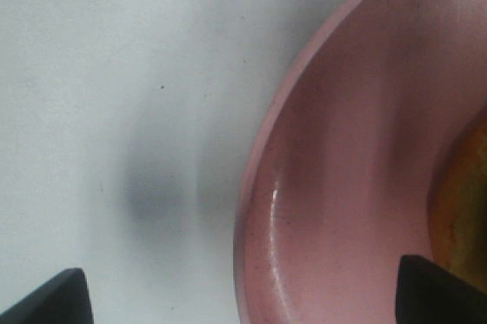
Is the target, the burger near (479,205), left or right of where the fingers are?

Should be right.

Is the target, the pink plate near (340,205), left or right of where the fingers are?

Should be right.

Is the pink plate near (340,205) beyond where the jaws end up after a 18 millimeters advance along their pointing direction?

Yep.

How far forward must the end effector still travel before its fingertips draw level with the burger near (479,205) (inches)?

Close to 1.2 inches.

